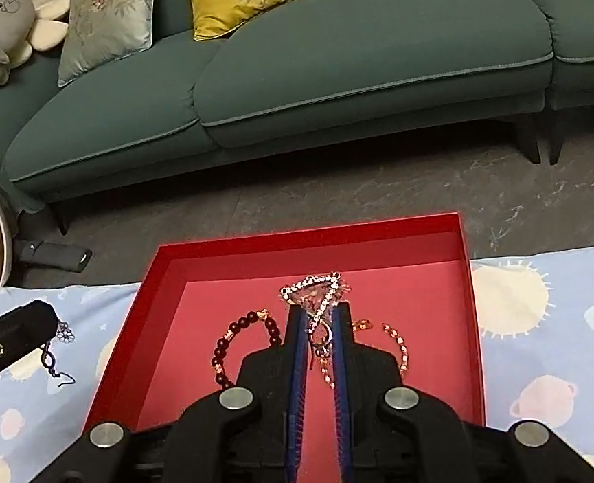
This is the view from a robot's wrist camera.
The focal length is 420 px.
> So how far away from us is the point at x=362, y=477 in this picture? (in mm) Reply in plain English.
The point at x=362, y=477 lies at roughly 66 millimeters from the camera.
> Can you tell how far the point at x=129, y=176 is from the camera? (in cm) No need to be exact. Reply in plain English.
Measured from the camera, the point at x=129, y=176 is 99 centimeters away.
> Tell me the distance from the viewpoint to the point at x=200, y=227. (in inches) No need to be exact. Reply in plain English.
Seen from the camera, the point at x=200, y=227 lies at a depth of 43 inches.
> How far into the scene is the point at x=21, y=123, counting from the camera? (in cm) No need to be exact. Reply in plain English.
The z-distance from the camera to the point at x=21, y=123 is 108 centimeters.
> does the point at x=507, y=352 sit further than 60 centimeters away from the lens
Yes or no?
No
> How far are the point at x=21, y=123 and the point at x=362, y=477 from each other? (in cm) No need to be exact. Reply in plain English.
A string stretched from the point at x=21, y=123 to the point at x=362, y=477 would measure 140 centimeters.
